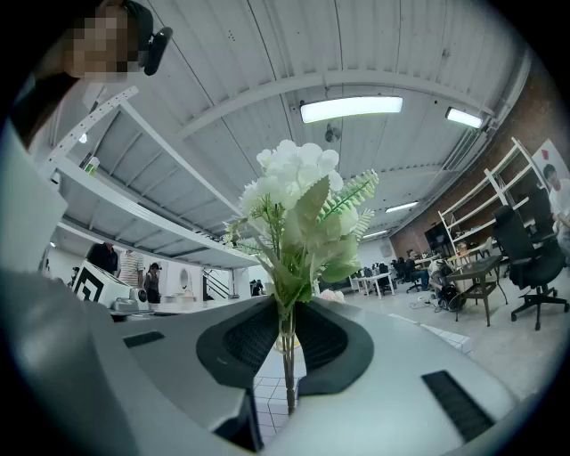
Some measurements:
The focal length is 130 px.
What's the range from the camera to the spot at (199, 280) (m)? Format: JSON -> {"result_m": 3.293}
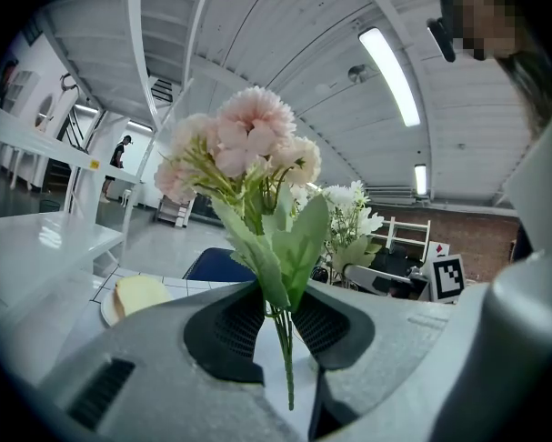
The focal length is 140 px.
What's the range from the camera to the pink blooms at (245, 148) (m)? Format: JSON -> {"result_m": 0.096}
